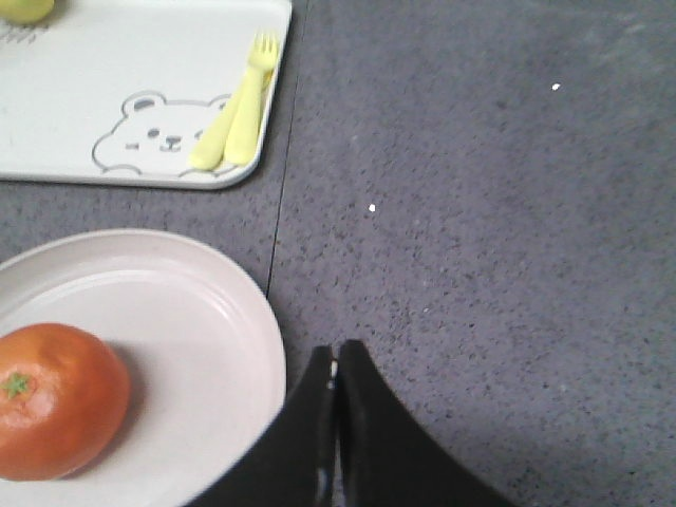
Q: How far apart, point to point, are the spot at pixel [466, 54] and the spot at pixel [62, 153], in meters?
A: ~0.343 meters
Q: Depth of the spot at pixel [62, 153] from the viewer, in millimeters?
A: Somewhere near 387 millimeters.
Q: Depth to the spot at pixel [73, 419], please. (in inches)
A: The spot at pixel [73, 419] sits about 8.9 inches away.
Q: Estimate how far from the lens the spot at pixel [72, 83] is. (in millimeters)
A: It's 440 millimeters away.
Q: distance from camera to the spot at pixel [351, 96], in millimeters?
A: 433 millimeters.
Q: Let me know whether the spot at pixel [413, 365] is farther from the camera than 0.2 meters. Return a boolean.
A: true
